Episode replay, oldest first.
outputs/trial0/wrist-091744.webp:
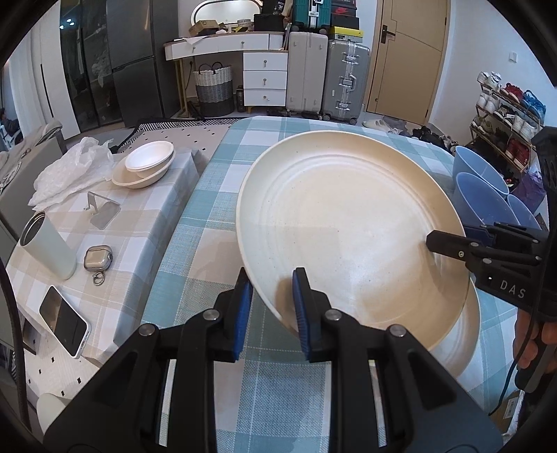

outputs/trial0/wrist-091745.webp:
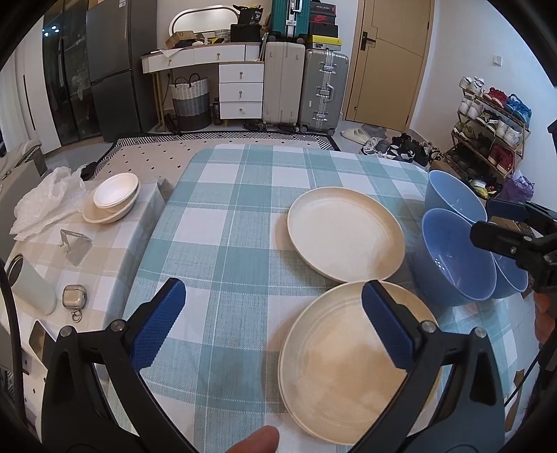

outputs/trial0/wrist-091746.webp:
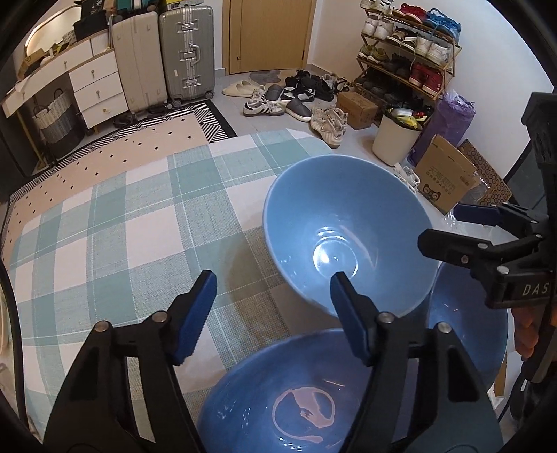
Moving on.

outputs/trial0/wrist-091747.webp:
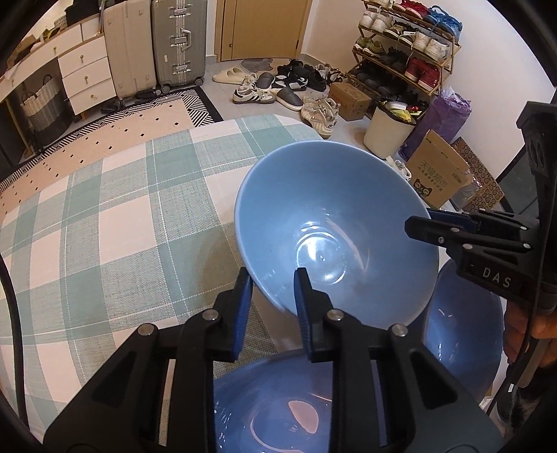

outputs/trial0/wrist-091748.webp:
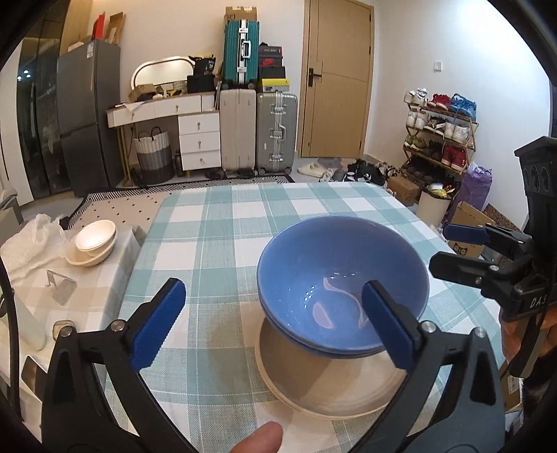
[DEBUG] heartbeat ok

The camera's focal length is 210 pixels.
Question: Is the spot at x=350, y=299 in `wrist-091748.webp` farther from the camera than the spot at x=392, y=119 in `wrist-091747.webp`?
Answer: Nope

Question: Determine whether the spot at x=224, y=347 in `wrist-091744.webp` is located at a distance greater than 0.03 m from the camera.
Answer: Yep

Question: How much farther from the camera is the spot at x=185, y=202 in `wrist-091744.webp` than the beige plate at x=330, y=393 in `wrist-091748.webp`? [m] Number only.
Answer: 0.458

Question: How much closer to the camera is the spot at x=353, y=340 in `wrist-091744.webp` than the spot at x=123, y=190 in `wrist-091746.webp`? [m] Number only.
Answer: 0.279

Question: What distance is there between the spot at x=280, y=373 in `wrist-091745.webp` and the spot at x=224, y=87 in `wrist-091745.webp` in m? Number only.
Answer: 2.297

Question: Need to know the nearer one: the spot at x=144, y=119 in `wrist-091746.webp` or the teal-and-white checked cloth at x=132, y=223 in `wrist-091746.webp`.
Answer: teal-and-white checked cloth at x=132, y=223 in `wrist-091746.webp`

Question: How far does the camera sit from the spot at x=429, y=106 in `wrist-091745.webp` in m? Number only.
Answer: 2.200

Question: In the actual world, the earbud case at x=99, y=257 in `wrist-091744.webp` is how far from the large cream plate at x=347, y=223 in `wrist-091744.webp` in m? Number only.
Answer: 0.511

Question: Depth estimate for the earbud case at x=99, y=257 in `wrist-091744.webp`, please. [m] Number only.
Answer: 0.368

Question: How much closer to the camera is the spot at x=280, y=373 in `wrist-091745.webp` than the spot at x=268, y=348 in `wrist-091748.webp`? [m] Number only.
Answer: 0.048

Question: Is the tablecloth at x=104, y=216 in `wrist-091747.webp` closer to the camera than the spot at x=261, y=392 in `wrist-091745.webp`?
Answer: Nope

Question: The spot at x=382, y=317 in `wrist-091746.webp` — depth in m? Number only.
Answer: 0.068

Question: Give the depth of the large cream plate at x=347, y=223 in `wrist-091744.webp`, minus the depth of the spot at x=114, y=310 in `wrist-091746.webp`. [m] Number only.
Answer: -0.030

